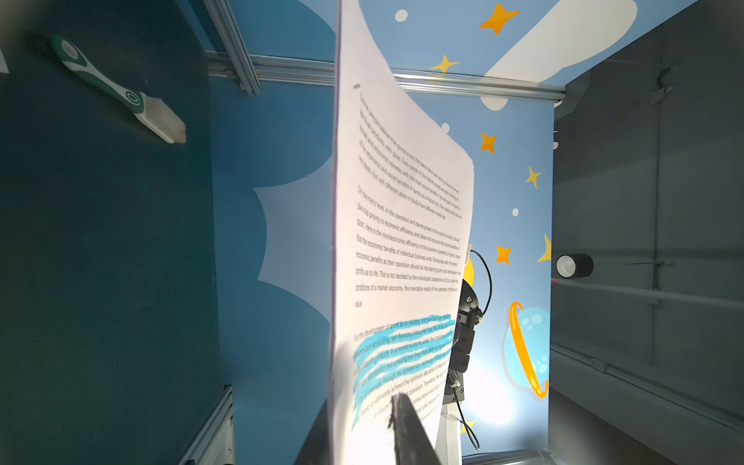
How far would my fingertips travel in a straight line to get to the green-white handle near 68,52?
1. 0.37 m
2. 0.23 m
1
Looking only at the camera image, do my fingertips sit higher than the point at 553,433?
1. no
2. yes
2
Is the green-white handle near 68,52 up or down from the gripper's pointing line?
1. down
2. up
2
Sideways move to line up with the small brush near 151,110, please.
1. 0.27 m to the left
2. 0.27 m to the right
1
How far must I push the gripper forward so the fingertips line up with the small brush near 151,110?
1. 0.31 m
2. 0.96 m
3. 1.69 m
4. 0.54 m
1
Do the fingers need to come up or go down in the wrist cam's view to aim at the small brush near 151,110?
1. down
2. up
2
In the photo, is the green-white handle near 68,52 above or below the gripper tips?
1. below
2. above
2
